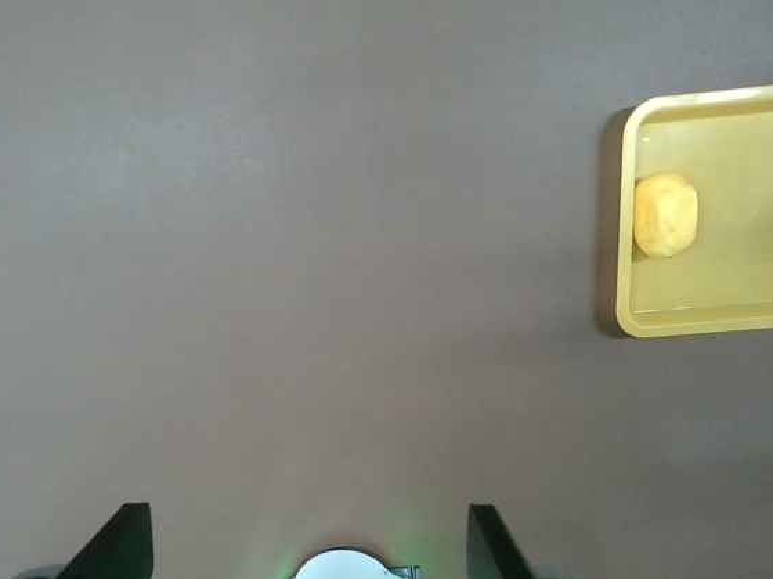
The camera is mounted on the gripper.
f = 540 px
* **real length of the yellow potato:** 9cm
* **the yellow potato z distance from camera:** 57cm
